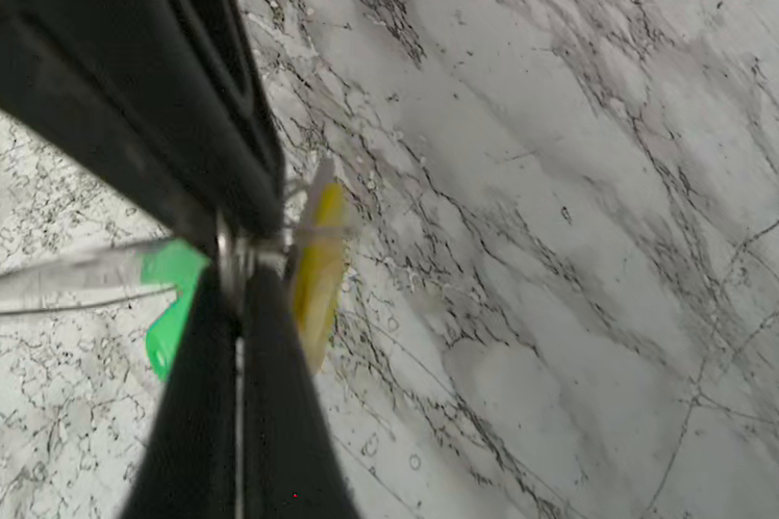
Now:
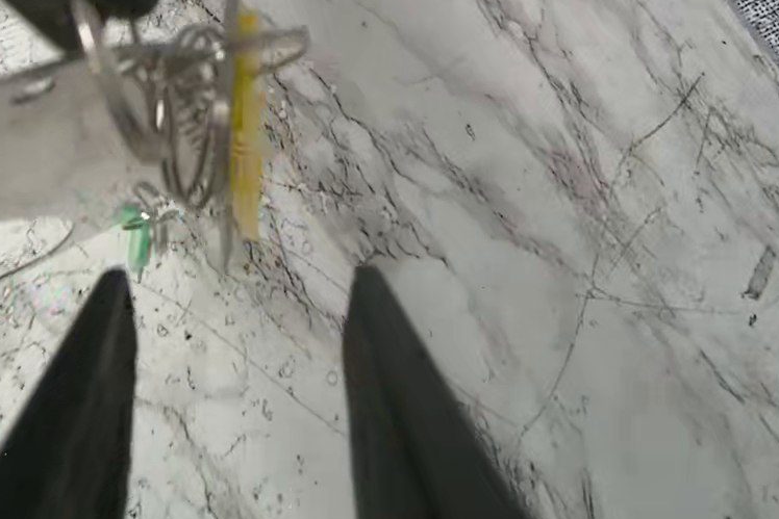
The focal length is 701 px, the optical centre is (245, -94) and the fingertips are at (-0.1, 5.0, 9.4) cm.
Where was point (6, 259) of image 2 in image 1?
[104, 311]
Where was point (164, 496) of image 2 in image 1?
out of view
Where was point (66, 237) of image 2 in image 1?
[157, 292]
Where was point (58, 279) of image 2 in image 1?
[151, 334]
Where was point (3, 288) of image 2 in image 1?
[101, 339]
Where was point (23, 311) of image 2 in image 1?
[118, 363]
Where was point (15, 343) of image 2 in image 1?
[110, 394]
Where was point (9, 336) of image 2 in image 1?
[106, 387]
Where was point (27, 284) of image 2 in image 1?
[123, 337]
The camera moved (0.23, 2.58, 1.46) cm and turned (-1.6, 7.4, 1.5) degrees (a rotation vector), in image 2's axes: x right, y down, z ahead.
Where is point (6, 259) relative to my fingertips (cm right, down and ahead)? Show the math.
Match in image 1: (104, 311)
Lens distortion: small, but non-square pixels can throw off triangulation
Depth ≈ 31.4 cm
Right of the camera ≈ -10.7 cm
Down from the camera ≈ 14.8 cm
Offset = (right, down, depth) − fingertips = (-10.7, 14.8, 31.4) − (-0.1, 5.0, 9.4) = (-10.6, 9.8, 22.0) cm
Between the fingers? no
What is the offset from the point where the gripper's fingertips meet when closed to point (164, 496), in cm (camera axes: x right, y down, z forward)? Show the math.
Match in image 1: out of view, so can't triangulate
Depth ≈ 29.0 cm
Right of the camera ≈ -3.3 cm
Down from the camera ≈ 22.9 cm
Offset = (right, down, depth) − fingertips = (-3.3, 22.9, 29.0) − (-0.1, 5.0, 9.4) = (-3.2, 17.9, 19.6) cm
Between the fingers? no
